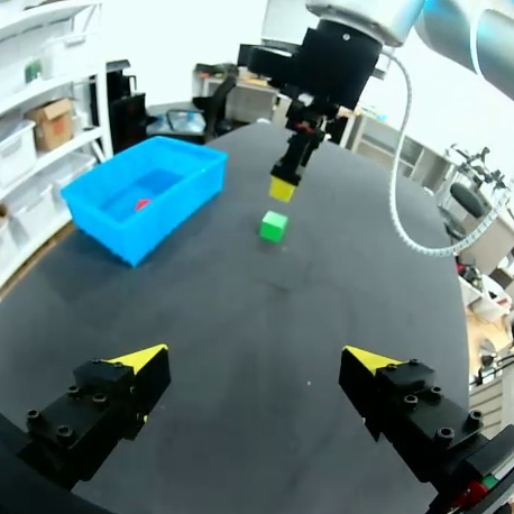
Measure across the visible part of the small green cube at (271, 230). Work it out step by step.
Real size ≈ 4.1 cm
Edges: (268, 240), (277, 214)
Apparent size = √((277 − 268)² + (240 − 214)²) = 28 px
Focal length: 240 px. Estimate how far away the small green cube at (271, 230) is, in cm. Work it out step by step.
Distance from the camera = focal length × real size / apparent size = 240 × 4.1 / 28 = 35.1 cm
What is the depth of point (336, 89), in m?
0.15
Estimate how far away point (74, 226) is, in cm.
117.1
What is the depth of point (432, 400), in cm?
5.2
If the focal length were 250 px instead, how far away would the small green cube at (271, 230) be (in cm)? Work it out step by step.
Distance from the camera = focal length × real size / apparent size = 250 × 4.1 / 28 = 36.6 cm
